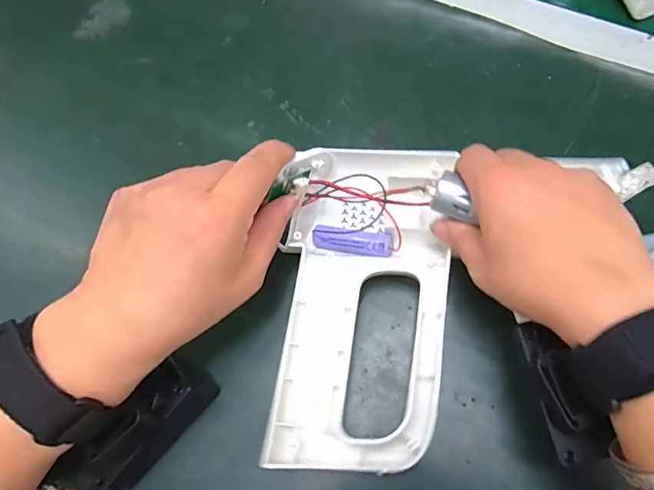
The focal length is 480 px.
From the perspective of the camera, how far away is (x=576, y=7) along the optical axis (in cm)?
36.6

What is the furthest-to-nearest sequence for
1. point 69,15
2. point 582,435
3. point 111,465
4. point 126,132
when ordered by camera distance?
point 69,15, point 126,132, point 111,465, point 582,435

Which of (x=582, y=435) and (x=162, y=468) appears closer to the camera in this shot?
(x=582, y=435)

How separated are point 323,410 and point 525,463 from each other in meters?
0.117

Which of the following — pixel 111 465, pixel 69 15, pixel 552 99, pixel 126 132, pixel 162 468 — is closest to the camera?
pixel 111 465

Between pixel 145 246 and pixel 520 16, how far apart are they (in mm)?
318

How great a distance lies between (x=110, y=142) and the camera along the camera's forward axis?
365 millimetres

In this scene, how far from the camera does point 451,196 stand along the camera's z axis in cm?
24.6

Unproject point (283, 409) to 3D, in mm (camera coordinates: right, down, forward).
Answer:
(-22, 88, 257)

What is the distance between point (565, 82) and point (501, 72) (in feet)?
0.152

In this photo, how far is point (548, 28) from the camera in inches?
13.74

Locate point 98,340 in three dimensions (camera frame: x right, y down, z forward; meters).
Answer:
(-0.097, 0.041, 0.217)

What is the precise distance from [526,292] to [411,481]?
135 millimetres

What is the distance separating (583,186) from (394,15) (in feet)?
0.739

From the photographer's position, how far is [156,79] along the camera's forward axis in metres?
0.380

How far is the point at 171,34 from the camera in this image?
0.392m

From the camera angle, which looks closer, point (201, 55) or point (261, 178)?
point (261, 178)

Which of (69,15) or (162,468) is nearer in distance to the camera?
(162,468)

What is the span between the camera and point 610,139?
1.017 ft

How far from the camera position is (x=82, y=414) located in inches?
8.73

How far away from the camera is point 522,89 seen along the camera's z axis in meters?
0.335

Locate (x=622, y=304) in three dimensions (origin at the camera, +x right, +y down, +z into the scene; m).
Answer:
(0.112, 0.023, 0.168)

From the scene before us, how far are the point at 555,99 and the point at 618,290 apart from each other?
0.206 metres
